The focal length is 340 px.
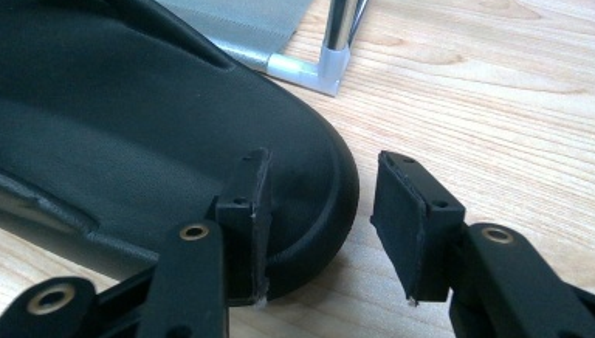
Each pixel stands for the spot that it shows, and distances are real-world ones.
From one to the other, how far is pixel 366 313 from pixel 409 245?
0.049 metres

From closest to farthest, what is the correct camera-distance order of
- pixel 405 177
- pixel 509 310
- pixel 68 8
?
pixel 509 310 → pixel 405 177 → pixel 68 8

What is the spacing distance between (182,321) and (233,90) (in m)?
0.126

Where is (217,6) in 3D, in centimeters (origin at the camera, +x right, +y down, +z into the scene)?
(-4.6, -9.4, 19.2)

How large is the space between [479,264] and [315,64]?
4.85 inches

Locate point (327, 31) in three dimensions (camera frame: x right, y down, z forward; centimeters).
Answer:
(1.3, -5.7, 14.0)

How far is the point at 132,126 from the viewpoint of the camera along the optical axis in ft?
0.441

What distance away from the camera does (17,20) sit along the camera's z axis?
0.161 meters

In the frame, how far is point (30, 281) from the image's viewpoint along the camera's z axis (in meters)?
0.112

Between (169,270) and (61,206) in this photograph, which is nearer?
(169,270)

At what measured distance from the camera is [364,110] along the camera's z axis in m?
0.162

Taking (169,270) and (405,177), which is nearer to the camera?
(169,270)

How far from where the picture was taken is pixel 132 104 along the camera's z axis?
0.473ft

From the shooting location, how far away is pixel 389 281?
0.403ft

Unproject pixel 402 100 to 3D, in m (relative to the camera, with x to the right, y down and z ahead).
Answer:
(0.052, -0.034, 0.168)

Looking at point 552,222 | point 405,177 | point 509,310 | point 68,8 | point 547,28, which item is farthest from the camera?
point 547,28

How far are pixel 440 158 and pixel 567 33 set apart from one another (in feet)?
0.456

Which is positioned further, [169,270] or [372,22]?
[372,22]

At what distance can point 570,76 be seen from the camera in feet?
0.608

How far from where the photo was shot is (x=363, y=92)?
16.8 cm

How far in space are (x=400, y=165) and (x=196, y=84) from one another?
108mm

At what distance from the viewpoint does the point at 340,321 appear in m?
0.115

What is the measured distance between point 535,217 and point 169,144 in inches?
5.93
